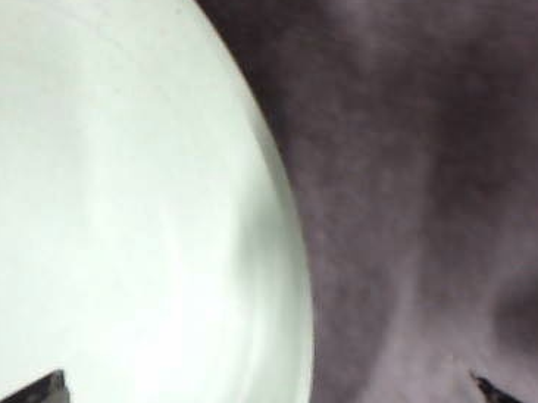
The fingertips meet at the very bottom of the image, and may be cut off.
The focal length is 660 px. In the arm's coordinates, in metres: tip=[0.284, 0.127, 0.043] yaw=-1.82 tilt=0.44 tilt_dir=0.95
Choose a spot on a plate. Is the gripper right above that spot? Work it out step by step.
Plate: at (36, 177)
Where the gripper would land: (300, 354)
Offset right in the picture ≈ -0.084 m
Offset up in the picture ≈ 0.035 m
Picture right, in the arm's axes = (cos(yaw), sin(yaw)) = (cos(-1.82), sin(-1.82)) = (-0.247, -0.969)
Picture up, in the arm's axes = (-sin(yaw), cos(yaw)) = (0.969, -0.247)
Move = offset right × picture right + offset up × picture up = -0.084 × (-0.247, -0.969) + 0.035 × (0.969, -0.247) = (0.055, 0.073) m
Target = tip + move = (0.284, 0.127) + (0.055, 0.073) = (0.339, 0.200) m
Length of the move = √(0.055² + 0.073²) = 0.091 m
Lined up (within 0.02 m)? 0.091 ≥ 0.02, so no
